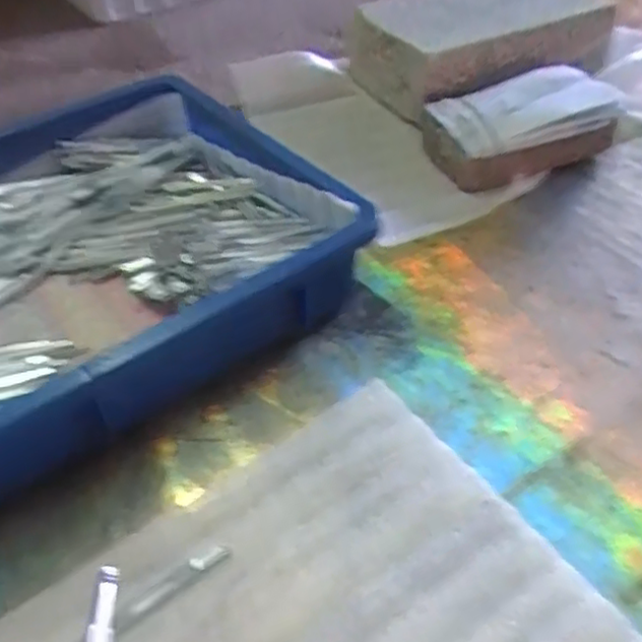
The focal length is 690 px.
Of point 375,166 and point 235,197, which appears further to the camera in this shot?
point 375,166

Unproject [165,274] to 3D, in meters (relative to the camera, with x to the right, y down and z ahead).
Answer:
(-0.107, -0.032, 0.477)

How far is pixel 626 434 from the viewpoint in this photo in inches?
16.28

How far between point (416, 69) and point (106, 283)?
341 mm

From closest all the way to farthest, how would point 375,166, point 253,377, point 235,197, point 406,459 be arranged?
point 406,459 < point 253,377 < point 235,197 < point 375,166

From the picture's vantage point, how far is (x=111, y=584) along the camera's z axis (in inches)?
8.93

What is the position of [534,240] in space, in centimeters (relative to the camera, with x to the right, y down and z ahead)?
(17.3, -6.5, 55.4)

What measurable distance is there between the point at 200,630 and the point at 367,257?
30.3 centimetres

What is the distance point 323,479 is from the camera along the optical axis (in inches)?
15.63

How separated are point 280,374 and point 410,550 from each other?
0.148m

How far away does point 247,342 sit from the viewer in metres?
0.429

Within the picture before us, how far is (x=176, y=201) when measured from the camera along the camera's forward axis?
1.776 feet

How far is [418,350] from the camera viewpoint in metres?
0.470

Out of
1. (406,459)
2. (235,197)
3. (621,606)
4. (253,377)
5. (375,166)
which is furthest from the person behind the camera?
(375,166)

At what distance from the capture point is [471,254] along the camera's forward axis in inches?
21.00

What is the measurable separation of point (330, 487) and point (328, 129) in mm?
400

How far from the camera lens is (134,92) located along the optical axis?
584 mm

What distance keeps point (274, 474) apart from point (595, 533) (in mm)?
180

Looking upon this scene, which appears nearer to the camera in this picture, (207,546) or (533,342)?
(207,546)

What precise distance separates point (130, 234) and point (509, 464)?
12.84 inches

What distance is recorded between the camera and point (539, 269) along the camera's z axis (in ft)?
1.730

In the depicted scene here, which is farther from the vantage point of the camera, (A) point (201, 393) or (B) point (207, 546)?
(A) point (201, 393)

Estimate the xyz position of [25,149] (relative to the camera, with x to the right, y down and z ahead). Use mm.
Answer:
(-235, -136, 558)
